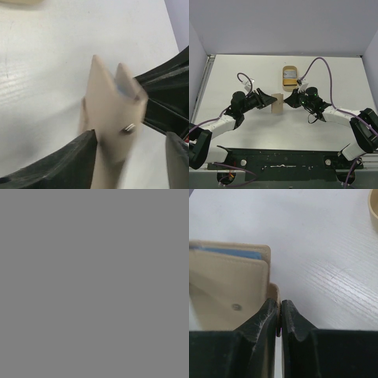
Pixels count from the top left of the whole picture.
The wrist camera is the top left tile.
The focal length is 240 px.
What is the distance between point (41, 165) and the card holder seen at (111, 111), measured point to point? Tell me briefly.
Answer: That's roughly 5.5cm.
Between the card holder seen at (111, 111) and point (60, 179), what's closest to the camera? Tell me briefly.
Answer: It's point (60, 179).
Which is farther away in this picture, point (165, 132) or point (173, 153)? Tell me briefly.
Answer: Point (165, 132), I'd say.
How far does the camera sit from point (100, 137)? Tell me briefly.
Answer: 15.2cm or so.
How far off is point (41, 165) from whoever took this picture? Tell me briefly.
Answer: The camera is 9.4cm from point (41, 165).
